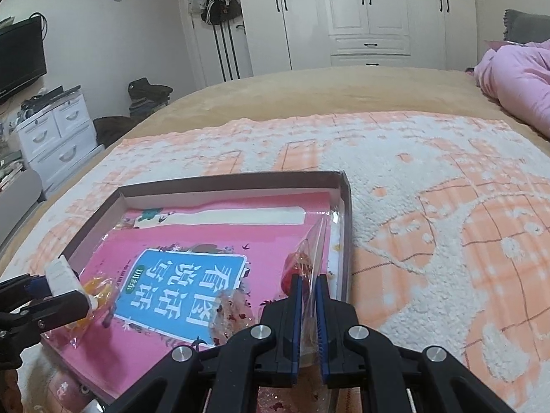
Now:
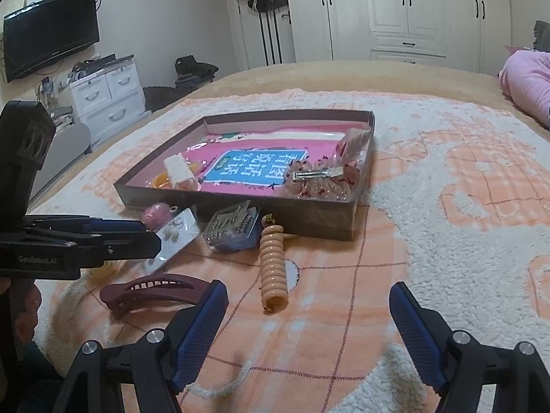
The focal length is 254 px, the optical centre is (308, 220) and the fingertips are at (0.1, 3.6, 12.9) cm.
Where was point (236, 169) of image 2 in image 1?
[148, 297]
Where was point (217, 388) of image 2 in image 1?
out of view
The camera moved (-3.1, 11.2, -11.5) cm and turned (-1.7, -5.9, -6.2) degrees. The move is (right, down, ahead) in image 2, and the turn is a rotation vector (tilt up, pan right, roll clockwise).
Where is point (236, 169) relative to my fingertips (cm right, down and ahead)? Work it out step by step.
Match in image 1: (148, 297)
Lens distortion: too large to triangulate
Depth: about 31.0 cm
Right of the camera: about -9.2 cm
Down from the camera: about -6.5 cm
Offset = (right, down, depth) - fingertips = (-9.2, -6.5, 31.0) - (0.1, 3.6, 12.9) = (-9.3, -10.1, 18.1) cm
Between the fingers? no
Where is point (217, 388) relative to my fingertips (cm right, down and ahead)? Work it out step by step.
Match in image 1: out of view, so can't triangulate
Depth: about 11.3 cm
Right of the camera: about -5.1 cm
Down from the camera: about 9.5 cm
Offset = (right, down, depth) - fingertips = (-5.1, 9.5, 11.3) - (0.1, 3.6, 12.9) = (-5.2, 5.9, -1.6) cm
Between the fingers? no
